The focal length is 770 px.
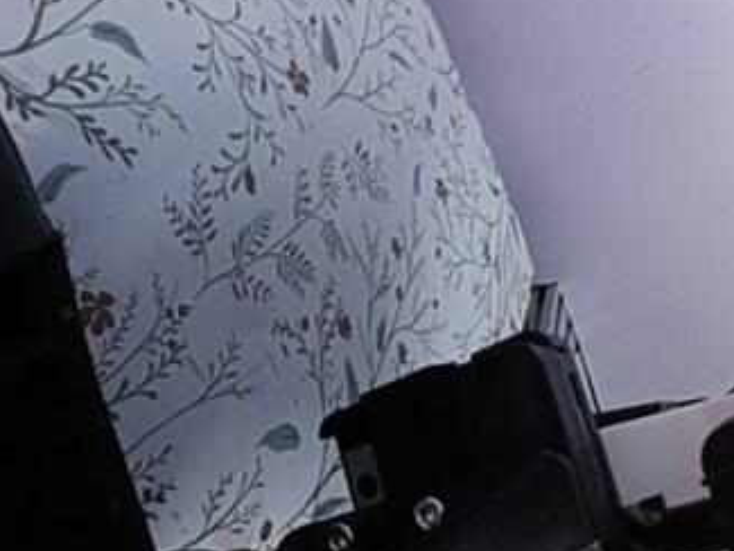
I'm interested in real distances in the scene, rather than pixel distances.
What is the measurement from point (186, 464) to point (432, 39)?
0.417 meters

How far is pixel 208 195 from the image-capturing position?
26.8cm

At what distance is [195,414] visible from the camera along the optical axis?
236 mm

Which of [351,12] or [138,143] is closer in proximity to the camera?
[138,143]

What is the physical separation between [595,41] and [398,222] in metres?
0.296

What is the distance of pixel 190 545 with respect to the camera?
0.722ft

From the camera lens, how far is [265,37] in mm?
332

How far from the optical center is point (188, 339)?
0.792 ft

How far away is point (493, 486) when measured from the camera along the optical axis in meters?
0.127

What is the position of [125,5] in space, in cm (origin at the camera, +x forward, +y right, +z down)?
(24.8, -8.3, -9.5)

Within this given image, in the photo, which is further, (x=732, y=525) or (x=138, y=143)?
(x=138, y=143)

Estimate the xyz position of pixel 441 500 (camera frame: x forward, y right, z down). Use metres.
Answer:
(0.140, 0.014, 0.042)

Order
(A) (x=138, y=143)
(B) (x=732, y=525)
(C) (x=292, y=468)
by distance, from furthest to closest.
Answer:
(C) (x=292, y=468)
(A) (x=138, y=143)
(B) (x=732, y=525)

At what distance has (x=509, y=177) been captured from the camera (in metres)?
0.678

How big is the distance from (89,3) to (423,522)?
0.632 feet

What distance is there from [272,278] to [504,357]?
157mm

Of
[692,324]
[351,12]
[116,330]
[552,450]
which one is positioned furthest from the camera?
[692,324]

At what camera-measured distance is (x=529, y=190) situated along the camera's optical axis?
0.681 m

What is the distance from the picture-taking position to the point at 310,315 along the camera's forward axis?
0.311 meters

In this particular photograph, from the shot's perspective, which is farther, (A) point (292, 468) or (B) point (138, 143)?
(A) point (292, 468)

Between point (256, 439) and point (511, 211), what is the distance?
1.360ft

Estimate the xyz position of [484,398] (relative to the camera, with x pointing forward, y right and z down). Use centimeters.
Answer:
(15.2, 2.4, 2.4)
